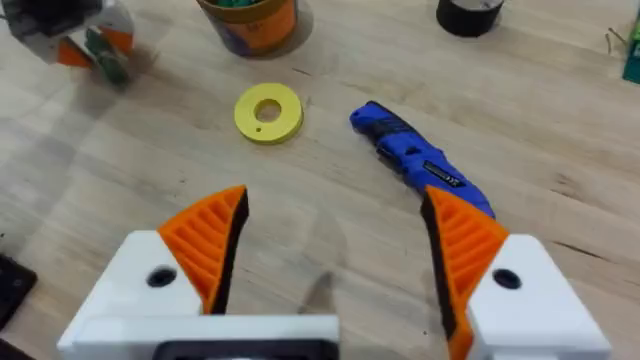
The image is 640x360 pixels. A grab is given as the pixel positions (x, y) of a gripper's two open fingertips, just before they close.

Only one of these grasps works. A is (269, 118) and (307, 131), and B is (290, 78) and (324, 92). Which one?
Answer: A

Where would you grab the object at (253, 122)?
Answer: [[231, 130], [268, 117]]

